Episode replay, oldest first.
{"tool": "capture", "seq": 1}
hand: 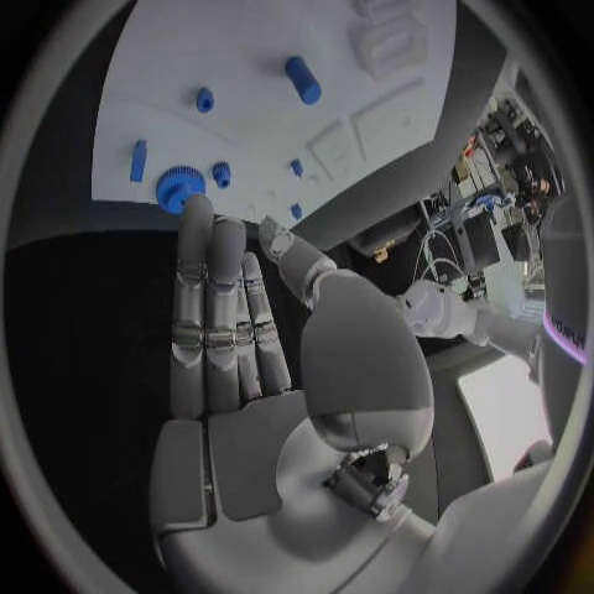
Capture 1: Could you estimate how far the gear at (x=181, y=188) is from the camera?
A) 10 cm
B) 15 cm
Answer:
B) 15 cm
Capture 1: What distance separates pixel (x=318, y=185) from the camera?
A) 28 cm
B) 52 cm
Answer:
A) 28 cm
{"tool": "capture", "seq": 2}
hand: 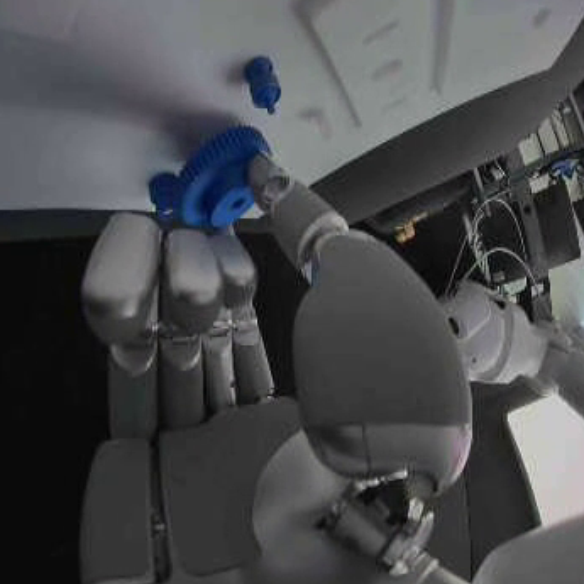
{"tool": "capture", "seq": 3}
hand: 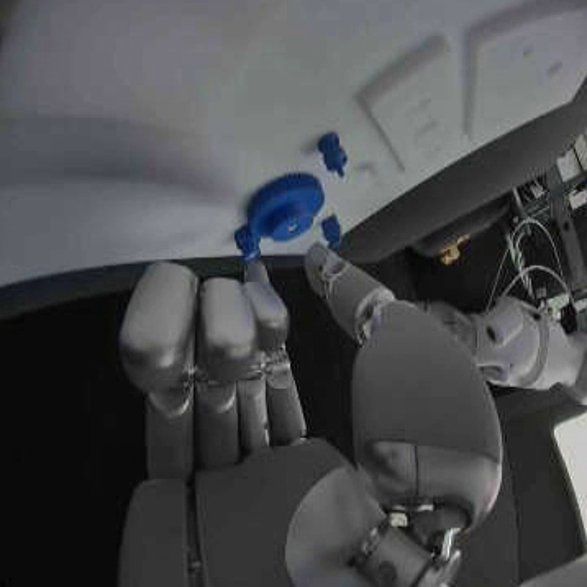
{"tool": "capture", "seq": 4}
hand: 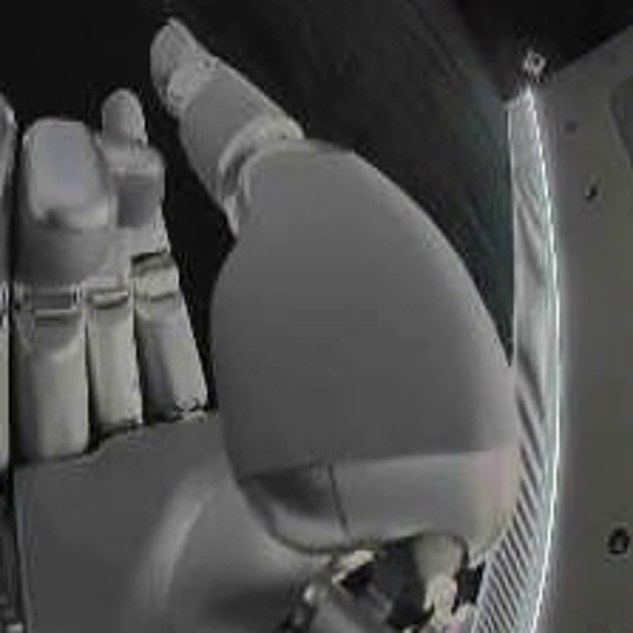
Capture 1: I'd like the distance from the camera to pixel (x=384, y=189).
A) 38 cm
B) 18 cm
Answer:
A) 38 cm
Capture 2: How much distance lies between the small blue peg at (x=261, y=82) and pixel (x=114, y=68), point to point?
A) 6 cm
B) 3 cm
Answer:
A) 6 cm
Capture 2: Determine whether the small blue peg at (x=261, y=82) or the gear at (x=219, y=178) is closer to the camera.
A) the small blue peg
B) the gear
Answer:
A) the small blue peg
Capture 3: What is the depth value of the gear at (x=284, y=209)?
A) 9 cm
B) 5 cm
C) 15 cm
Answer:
C) 15 cm
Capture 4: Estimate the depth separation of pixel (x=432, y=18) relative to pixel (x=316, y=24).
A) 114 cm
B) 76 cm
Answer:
B) 76 cm
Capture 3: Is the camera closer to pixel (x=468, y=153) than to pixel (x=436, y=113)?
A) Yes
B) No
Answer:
B) No
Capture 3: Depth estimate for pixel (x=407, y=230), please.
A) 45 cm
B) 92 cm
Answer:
A) 45 cm
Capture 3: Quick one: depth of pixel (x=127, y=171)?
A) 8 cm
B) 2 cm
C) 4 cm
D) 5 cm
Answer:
A) 8 cm
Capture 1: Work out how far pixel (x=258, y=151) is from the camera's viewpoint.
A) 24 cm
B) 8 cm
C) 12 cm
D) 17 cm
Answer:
D) 17 cm
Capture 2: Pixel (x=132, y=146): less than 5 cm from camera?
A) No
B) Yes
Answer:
A) No
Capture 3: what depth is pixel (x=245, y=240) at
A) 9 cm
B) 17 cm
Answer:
B) 17 cm
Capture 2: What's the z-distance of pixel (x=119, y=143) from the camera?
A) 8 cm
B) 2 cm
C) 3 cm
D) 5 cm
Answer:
A) 8 cm
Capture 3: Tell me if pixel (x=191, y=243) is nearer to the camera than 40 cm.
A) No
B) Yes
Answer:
B) Yes
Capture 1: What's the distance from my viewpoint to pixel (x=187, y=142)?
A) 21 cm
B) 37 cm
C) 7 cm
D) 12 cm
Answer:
D) 12 cm
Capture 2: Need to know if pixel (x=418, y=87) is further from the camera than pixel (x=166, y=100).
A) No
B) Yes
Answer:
B) Yes
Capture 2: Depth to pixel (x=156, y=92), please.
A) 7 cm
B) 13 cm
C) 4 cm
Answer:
A) 7 cm
